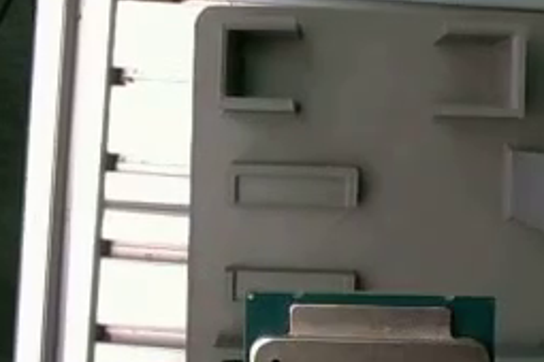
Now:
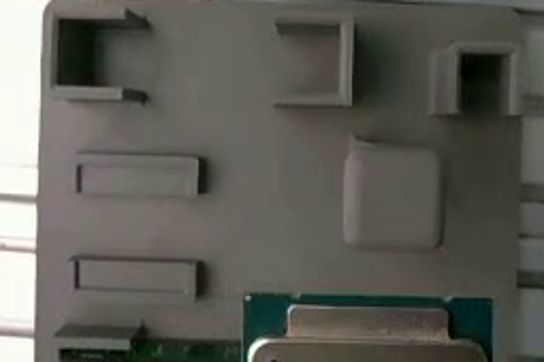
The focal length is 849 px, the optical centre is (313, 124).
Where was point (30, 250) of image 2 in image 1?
[180, 260]
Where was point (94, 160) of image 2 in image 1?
[253, 171]
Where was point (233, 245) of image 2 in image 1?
[389, 257]
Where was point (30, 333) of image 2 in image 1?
[181, 343]
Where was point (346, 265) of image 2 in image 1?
[500, 275]
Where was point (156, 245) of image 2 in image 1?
[310, 256]
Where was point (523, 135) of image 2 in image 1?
out of view
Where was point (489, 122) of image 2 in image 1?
out of view
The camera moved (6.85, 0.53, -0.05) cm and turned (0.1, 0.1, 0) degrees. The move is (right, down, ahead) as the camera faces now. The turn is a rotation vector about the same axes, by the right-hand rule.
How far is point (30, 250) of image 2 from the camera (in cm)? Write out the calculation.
Match in image 1: (180, 260)
Lens distortion: small
With the camera's turn undone = (180, 260) rotated by (-0.1, -0.1, 0) degrees = (178, 262)
Shift in x = 178 − 30 = 148 px
Pixels from centre = 178 − 313 = -135 px
Depth = (focal length × move right − pixels from centre × move ahead) ÷ shift = (849 × 6.85 − (-135) × (-0.05)) ÷ 148 = (5815.65 − 6.75) ÷ 148 = 5808.9 ÷ 148 = 39.2 cm
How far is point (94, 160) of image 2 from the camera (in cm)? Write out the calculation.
Match in image 1: (253, 171)
Lens distortion: small
With the camera's turn undone = (253, 171) rotated by (-0.1, -0.1, 0) degrees = (252, 172)
Shift in x = 252 − 94 = 158 px
Pixels from centre = 252 − 313 = -61 px
Depth = (focal length × move right − pixels from centre × move ahead) ÷ shift = (849 × 6.85 − (-61) × (-0.05)) ÷ 158 = (5815.65 − 3.05) ÷ 158 = 5812.6 ÷ 158 = 36.8 cm
